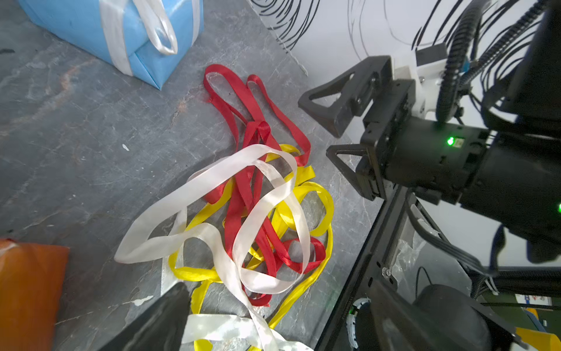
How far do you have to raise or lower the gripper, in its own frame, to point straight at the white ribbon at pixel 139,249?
1.7 in down
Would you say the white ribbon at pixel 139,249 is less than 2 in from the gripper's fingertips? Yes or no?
No
